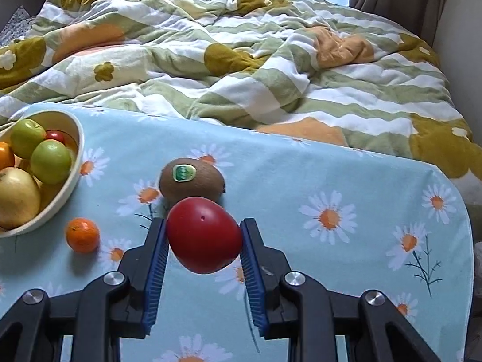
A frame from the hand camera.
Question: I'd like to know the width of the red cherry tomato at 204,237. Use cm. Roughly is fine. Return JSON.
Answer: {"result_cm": 3}

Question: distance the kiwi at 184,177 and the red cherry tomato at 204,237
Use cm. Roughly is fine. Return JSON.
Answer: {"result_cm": 16}

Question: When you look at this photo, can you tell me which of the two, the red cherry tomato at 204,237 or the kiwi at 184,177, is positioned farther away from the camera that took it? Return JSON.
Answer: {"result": "kiwi"}

